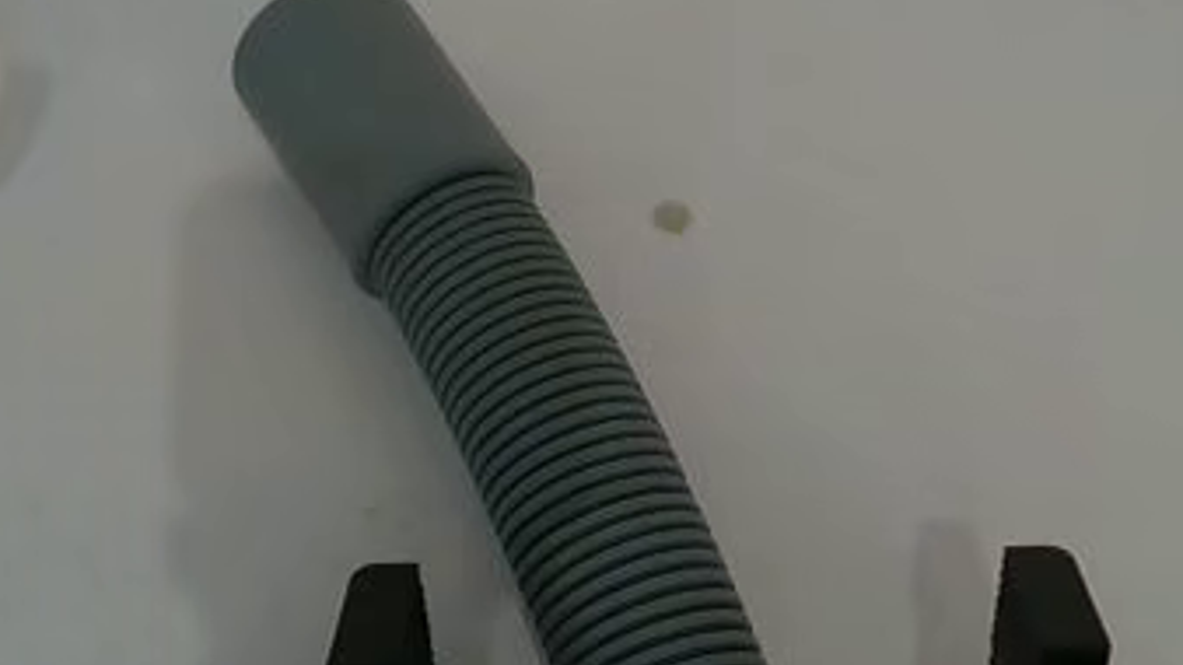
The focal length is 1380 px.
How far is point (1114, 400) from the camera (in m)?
0.19
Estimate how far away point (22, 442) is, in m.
0.17
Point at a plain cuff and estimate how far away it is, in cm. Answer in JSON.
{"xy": [351, 82], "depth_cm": 18.1}
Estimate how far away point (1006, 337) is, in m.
0.19
